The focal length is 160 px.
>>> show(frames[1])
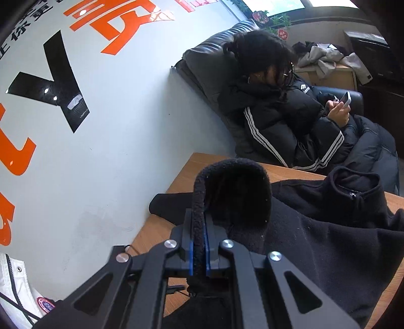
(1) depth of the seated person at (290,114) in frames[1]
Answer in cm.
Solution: 45.1 centimetres
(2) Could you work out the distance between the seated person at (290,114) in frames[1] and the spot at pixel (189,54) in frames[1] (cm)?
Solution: 47.3 centimetres
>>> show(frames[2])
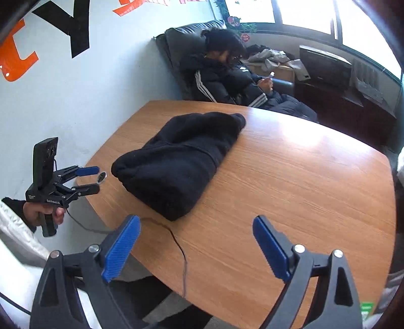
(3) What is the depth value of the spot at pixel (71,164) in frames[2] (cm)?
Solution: 63.8 centimetres
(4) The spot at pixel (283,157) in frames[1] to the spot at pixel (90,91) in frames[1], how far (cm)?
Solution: 78.5 centimetres
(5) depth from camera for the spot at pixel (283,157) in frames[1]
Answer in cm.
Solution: 47.8 centimetres
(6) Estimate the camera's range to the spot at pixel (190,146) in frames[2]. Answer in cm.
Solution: 40.1 centimetres
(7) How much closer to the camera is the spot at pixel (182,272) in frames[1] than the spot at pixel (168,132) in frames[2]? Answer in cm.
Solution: 37.5 centimetres
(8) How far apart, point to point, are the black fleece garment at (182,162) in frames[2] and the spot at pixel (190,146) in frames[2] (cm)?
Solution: 5.3 centimetres
